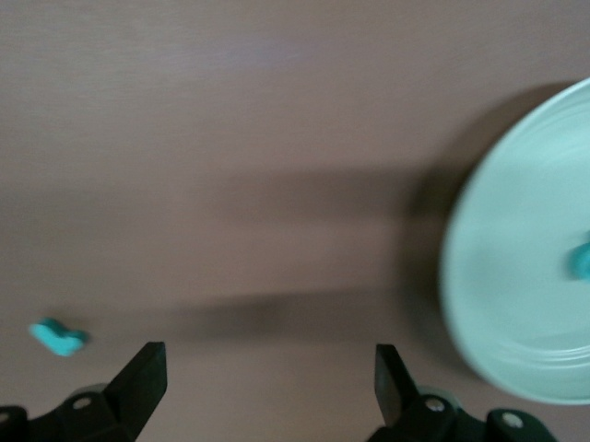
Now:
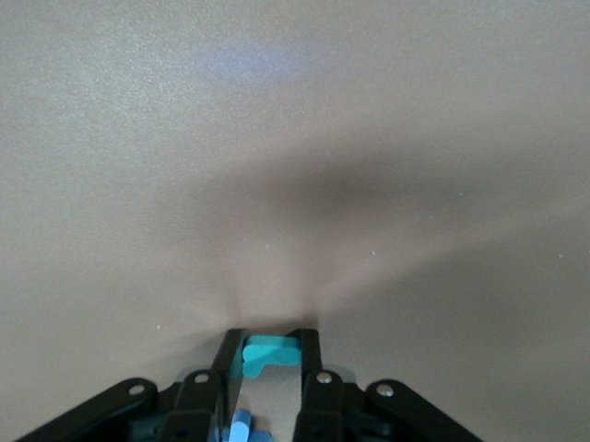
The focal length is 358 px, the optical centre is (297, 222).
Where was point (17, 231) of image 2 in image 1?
out of view
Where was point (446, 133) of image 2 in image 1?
[176, 360]
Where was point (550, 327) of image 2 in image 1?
out of view
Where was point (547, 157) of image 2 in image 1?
[237, 385]
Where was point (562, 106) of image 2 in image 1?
[249, 361]
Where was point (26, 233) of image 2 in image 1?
out of view
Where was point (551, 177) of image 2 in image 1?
[239, 396]
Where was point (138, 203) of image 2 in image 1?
out of view
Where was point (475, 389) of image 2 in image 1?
out of view
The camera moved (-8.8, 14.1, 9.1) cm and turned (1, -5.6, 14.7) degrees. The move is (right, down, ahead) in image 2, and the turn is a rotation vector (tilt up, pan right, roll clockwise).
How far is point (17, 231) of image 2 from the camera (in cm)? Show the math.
Same point in image 1: out of view, so can't triangulate
Estimated depth: about 14.5 cm
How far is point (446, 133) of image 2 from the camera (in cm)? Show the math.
Same point in image 1: (176, 360)
Lens distortion: small
Without the rotation = (176, 360) rotated by (-1, 5.6, -14.7) degrees = (251, 385)
Shift in y = 385 - 133 = 252 px
Pixels from centre = 385 - 222 = 163 px
Depth = (focal length * move down - pixels from centre * move ahead) / shift = (358 * 14.1 - 163 * 9.1) / 252 = (5047.8 - 1483.3) / 252 = 3564.5 / 252 = 14.1 cm
